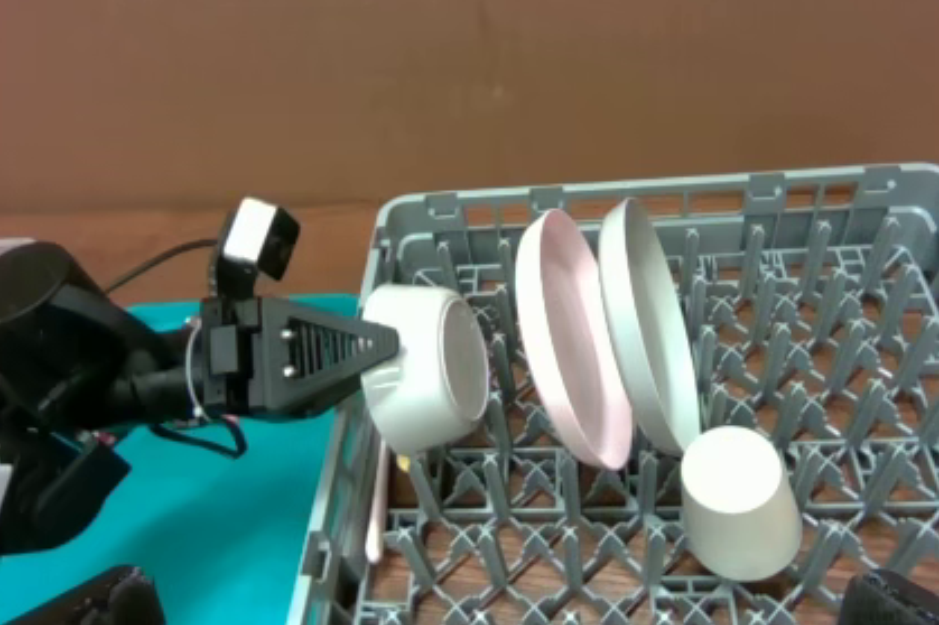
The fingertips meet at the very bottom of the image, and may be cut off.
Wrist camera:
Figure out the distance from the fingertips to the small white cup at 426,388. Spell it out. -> Three hundred fifty-nine millimetres.
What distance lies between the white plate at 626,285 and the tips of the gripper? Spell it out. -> Three hundred fifty-three millimetres.
